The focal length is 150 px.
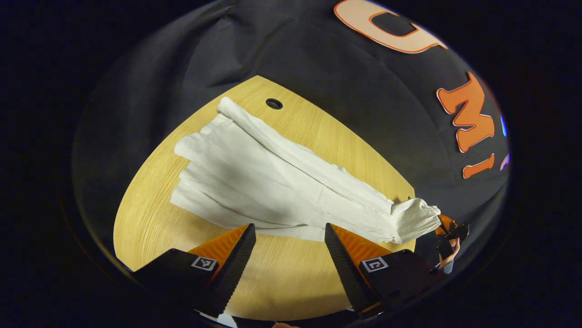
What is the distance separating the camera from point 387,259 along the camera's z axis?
0.189 feet

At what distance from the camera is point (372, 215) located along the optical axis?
37.3cm

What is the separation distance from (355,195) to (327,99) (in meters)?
0.388

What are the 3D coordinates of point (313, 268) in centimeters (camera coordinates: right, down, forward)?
(4.6, 23.1, 22.2)

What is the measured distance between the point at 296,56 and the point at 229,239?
0.527 m

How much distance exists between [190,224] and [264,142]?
8.57 inches

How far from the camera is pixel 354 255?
7.8 cm

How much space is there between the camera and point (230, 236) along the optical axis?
107 millimetres

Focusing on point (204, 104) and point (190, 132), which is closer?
point (190, 132)

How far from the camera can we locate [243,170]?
0.805 feet

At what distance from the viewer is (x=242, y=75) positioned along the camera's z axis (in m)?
0.396

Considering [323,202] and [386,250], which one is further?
[323,202]

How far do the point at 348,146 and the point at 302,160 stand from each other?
27.6 centimetres

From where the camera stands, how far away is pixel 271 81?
0.470 meters

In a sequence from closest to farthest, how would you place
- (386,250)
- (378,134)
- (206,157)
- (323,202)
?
(386,250), (206,157), (323,202), (378,134)

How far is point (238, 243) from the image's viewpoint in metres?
0.096

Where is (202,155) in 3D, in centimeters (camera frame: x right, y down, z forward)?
(-15.4, -2.2, 22.0)
